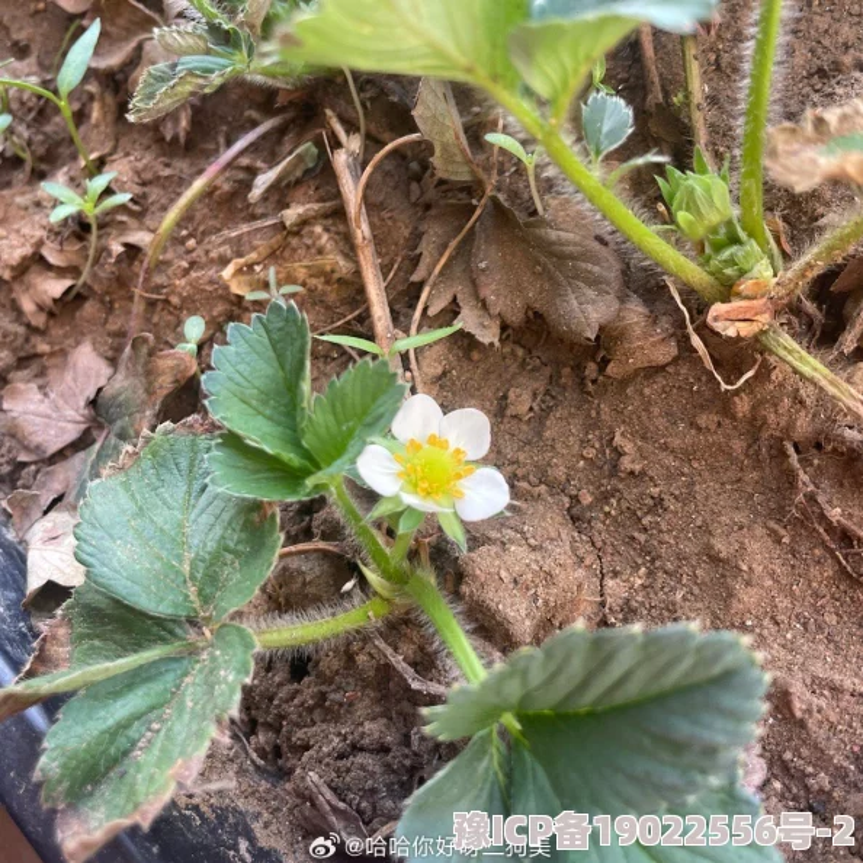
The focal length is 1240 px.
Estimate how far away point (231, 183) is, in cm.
26.1
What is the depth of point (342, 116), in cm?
25.5
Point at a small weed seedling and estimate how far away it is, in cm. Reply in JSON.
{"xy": [86, 211], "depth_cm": 25.7}
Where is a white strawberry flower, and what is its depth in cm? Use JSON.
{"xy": [436, 462], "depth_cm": 20.1}
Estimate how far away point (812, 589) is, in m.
0.21
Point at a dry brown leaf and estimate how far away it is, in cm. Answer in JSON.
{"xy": [545, 273], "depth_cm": 23.4}
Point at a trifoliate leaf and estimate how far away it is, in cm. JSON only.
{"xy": [621, 712], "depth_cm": 17.8}
